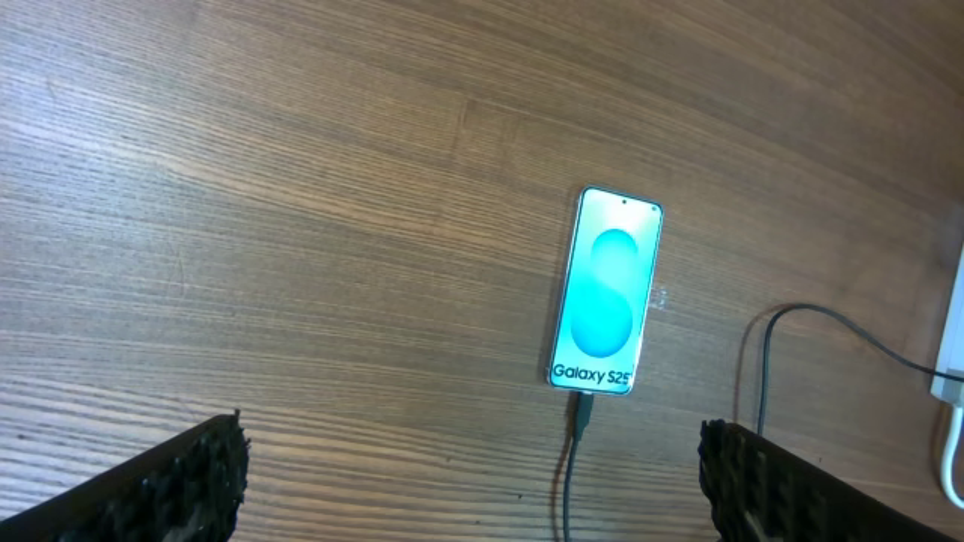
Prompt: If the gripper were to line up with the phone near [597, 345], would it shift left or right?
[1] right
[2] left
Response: 1

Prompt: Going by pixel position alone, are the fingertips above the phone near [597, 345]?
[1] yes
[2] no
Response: 2

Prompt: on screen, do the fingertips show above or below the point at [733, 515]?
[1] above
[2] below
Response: 1

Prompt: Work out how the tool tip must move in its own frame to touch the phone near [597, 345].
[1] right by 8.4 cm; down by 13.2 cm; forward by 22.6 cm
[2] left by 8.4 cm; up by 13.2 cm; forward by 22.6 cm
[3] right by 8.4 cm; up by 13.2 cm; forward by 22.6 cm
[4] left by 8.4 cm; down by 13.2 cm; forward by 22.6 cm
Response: 1

